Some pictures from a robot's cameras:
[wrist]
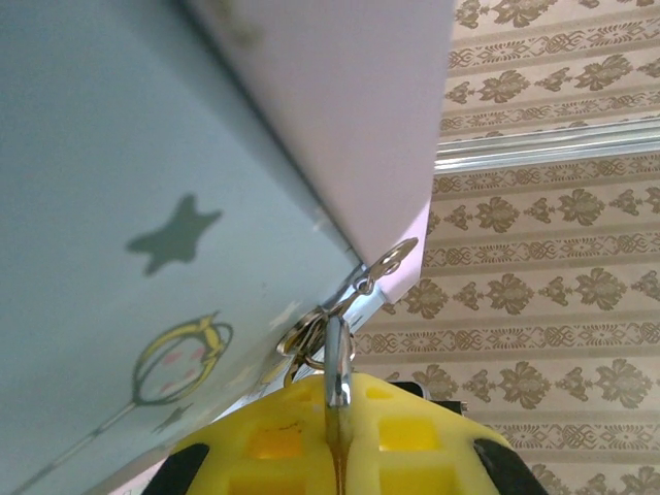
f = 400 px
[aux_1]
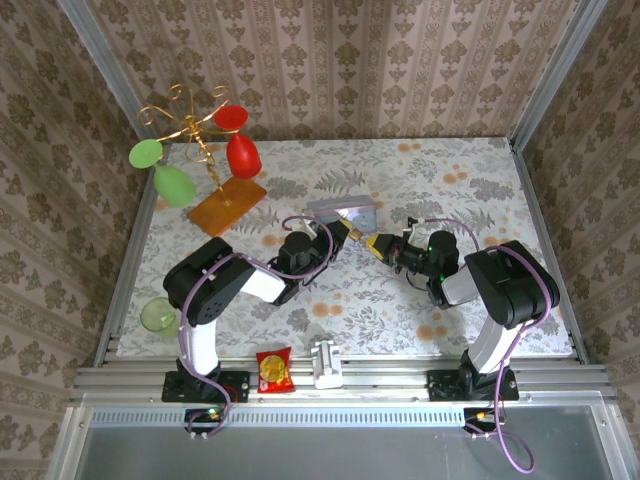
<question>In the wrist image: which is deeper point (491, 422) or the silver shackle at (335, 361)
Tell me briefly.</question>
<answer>Of the two, point (491, 422) and the silver shackle at (335, 361), the farther is point (491, 422).</answer>
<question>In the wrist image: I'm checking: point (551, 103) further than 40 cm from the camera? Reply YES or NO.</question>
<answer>YES.</answer>
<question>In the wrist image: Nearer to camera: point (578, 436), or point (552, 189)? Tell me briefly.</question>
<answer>Looking at point (578, 436) and point (552, 189), the camera sits closer to point (578, 436).</answer>
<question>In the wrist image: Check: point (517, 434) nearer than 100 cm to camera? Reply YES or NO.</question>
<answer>YES.</answer>
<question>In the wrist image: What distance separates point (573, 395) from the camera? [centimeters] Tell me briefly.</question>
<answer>Looking through the camera, point (573, 395) is about 58.7 cm away.</answer>
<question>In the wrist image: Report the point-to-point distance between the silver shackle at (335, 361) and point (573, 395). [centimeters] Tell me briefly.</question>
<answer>The real-world distance between the silver shackle at (335, 361) and point (573, 395) is approximately 65.2 cm.</answer>
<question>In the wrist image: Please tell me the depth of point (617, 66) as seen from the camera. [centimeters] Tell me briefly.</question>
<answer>Relative to the camera, point (617, 66) sits at a depth of 55.9 cm.</answer>
